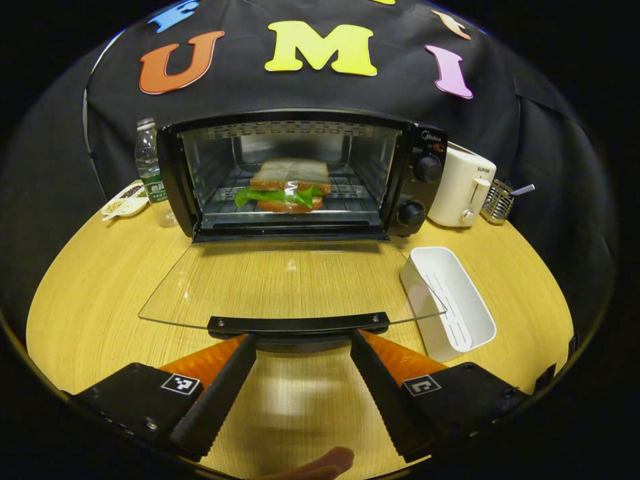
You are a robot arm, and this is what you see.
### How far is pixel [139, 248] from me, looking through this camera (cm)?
25.5 cm.

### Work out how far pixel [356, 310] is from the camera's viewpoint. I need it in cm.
21.4 cm.

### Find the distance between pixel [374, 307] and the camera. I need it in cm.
21.8 cm.

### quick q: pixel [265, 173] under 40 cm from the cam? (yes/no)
Yes.

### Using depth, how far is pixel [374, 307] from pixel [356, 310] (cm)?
2.1 cm.

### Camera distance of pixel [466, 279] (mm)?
199 mm.

